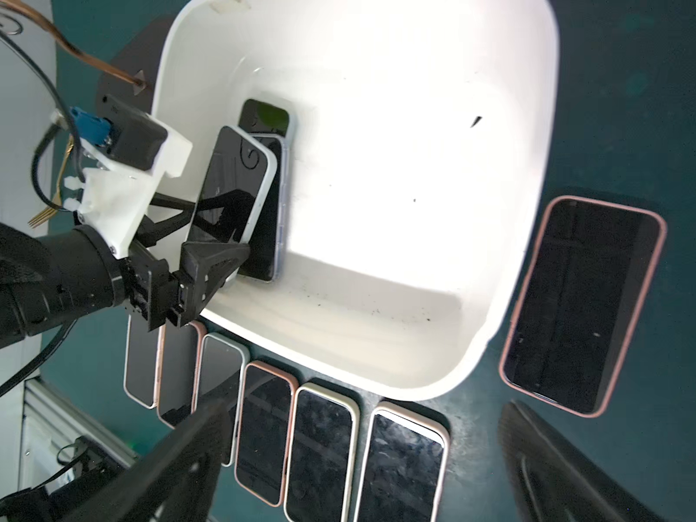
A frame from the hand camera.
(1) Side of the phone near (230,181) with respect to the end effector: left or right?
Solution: left
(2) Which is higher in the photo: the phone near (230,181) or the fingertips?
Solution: the phone near (230,181)
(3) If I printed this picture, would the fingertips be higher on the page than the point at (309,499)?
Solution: yes
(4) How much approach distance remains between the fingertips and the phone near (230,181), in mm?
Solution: 243 mm
